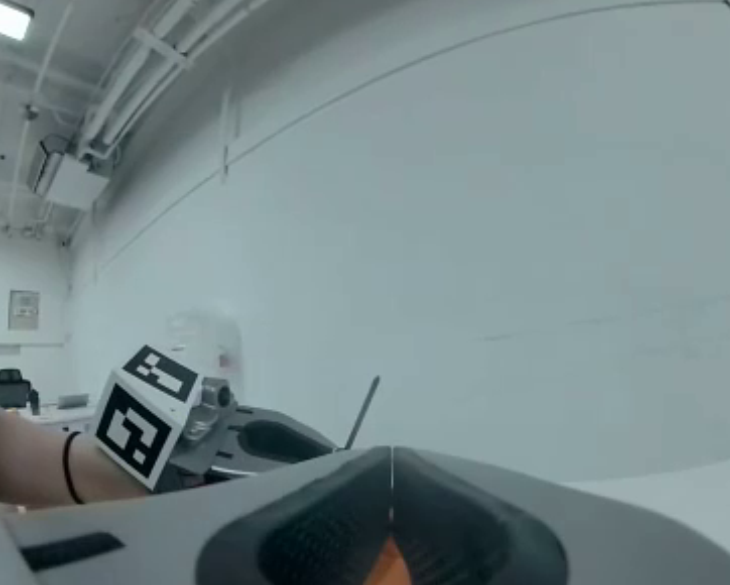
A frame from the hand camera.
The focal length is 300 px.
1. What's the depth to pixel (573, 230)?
~70.6cm
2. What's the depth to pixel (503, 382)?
~77.1cm
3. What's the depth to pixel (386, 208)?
~101.5cm
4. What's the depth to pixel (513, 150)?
~80.6cm
